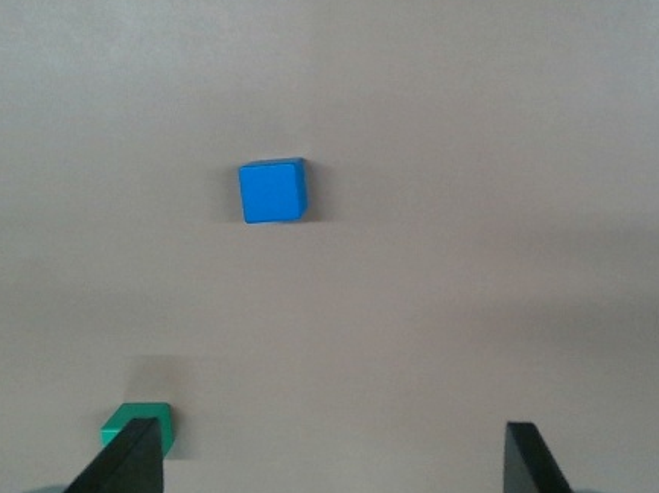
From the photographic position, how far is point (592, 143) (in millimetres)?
514

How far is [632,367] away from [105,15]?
596 mm

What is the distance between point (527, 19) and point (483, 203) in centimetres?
16.7

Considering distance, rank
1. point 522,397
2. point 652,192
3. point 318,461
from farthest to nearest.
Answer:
point 318,461 > point 522,397 > point 652,192

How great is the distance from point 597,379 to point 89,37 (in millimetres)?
580

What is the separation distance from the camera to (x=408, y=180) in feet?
1.772

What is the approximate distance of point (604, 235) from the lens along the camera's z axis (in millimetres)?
534

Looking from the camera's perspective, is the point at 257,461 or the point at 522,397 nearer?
the point at 522,397

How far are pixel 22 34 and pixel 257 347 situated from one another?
0.361m

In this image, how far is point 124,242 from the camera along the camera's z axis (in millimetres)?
584

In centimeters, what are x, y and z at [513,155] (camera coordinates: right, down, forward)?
(16.9, -8.3, 52.4)

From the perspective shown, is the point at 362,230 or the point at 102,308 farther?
the point at 102,308

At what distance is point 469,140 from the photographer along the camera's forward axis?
52.5cm

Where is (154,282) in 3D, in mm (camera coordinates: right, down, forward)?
(-169, 34, 591)

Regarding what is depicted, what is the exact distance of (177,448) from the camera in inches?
25.01

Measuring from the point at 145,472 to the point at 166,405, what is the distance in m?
0.500

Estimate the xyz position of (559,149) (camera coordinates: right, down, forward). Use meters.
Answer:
(0.210, -0.088, 0.518)

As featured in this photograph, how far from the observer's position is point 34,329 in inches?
24.25

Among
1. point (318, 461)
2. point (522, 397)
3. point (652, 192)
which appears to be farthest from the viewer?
point (318, 461)

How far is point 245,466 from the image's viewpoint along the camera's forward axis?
633 mm

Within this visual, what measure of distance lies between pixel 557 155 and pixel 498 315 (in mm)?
162

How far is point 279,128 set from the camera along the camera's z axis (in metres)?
0.541
